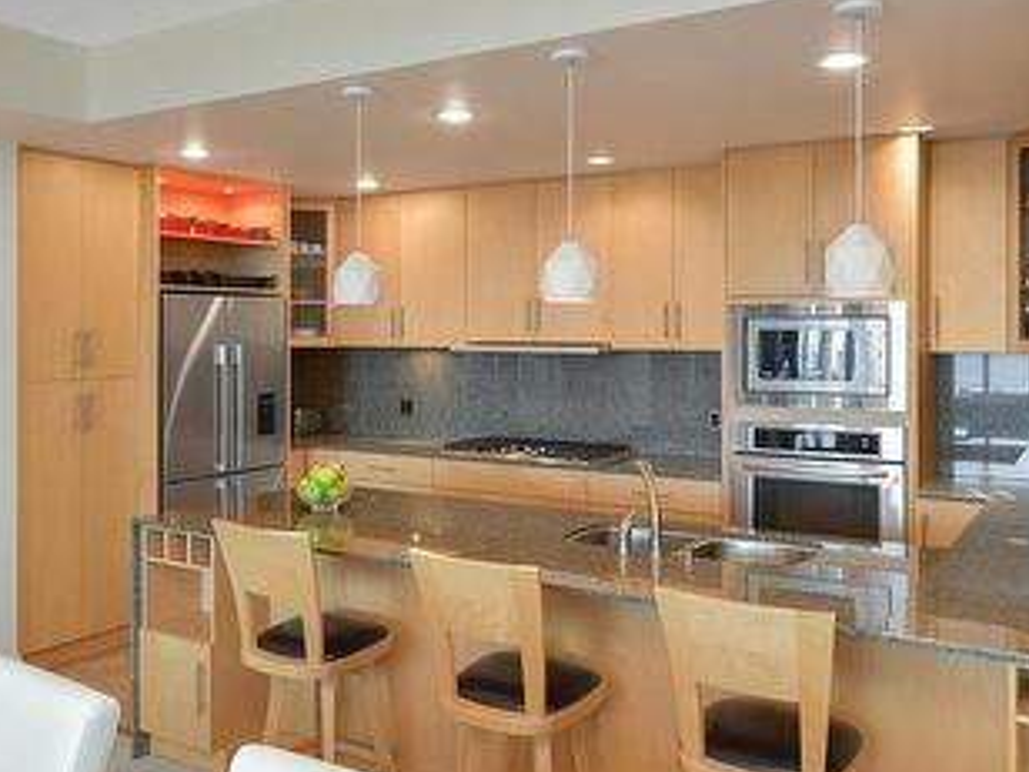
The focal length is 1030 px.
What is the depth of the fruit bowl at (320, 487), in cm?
361.6
